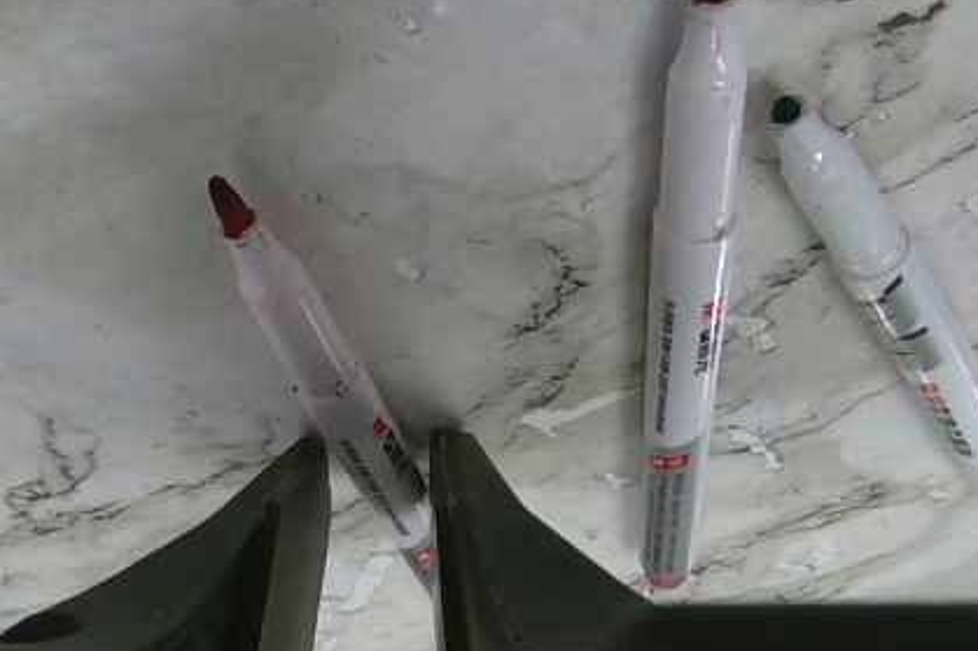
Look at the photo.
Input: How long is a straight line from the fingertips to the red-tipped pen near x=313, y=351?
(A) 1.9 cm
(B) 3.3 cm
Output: B
